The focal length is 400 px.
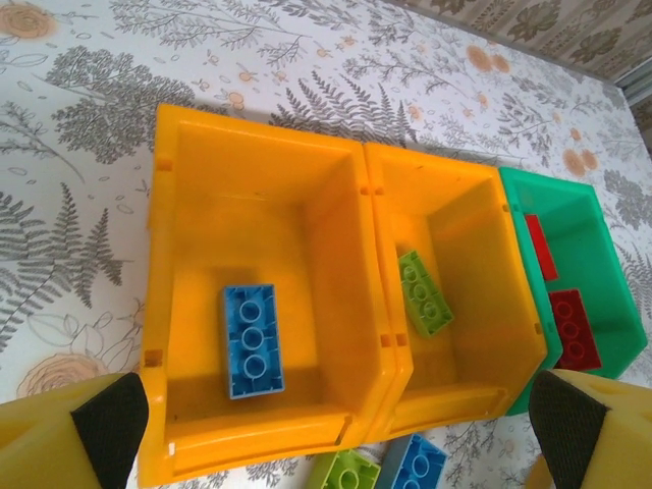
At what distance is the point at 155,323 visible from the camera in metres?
0.165

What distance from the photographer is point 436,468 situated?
0.852 feet

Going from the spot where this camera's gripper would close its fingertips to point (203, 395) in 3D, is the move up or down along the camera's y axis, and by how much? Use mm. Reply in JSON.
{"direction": "down", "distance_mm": 54}

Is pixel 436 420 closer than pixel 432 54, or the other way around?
pixel 436 420

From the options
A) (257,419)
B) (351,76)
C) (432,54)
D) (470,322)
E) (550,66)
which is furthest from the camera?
(550,66)

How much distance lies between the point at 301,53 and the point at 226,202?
174mm

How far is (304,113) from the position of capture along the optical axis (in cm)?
33.8

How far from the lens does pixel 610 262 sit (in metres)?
0.330

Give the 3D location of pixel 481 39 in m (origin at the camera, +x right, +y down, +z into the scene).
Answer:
(0.196, -0.266, 0.508)

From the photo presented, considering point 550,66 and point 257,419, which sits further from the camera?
point 550,66

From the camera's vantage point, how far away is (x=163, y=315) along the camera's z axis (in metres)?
0.167

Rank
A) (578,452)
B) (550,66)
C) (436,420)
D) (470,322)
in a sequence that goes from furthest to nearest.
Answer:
(550,66) → (470,322) → (436,420) → (578,452)

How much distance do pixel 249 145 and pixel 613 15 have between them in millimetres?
616

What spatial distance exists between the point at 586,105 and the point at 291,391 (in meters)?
0.595

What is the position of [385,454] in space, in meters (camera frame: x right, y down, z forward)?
(0.038, 0.143, 0.270)

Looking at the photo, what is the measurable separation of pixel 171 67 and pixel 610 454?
1.086 feet

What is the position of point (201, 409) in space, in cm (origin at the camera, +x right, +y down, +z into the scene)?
(-7.4, 9.5, 22.9)

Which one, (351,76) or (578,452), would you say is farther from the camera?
(351,76)

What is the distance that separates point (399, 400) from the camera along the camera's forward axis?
242mm

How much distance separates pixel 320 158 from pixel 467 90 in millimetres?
298

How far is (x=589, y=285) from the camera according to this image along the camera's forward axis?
1.130ft

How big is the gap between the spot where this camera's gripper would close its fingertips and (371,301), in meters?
0.123

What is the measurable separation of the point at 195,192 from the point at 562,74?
574 millimetres

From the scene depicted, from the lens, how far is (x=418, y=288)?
320 mm

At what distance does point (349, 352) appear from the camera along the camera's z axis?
23.1 centimetres

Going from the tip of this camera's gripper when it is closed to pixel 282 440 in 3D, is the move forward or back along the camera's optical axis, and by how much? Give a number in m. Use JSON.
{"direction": "forward", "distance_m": 0.114}

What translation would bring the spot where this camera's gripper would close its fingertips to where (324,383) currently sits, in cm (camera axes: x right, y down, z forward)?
(-0.5, 5.7, 16.6)
